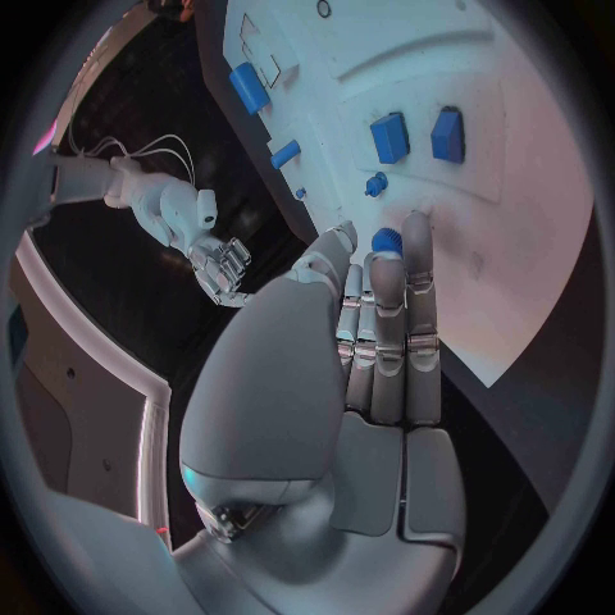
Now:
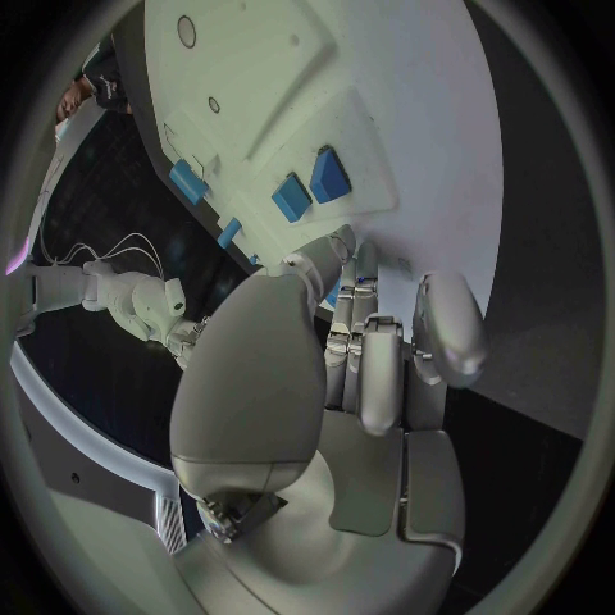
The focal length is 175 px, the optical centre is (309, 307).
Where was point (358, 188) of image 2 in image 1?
[470, 165]
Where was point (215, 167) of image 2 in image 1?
[289, 79]
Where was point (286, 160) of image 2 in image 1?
[396, 98]
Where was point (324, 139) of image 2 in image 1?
[455, 100]
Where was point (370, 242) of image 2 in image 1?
[451, 223]
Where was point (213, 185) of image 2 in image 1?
[276, 100]
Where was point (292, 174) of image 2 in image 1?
[399, 115]
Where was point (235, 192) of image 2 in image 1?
[304, 113]
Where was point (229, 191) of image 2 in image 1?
[298, 111]
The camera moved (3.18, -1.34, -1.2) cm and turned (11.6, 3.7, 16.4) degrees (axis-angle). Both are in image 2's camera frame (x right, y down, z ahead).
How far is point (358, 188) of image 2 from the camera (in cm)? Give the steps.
In image 1: (470, 165)
Lens distortion: too large to triangulate
Depth ≈ 8.0 cm
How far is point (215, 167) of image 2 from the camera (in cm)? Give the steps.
In image 1: (289, 79)
Lens distortion: too large to triangulate
Depth ≈ 15.7 cm
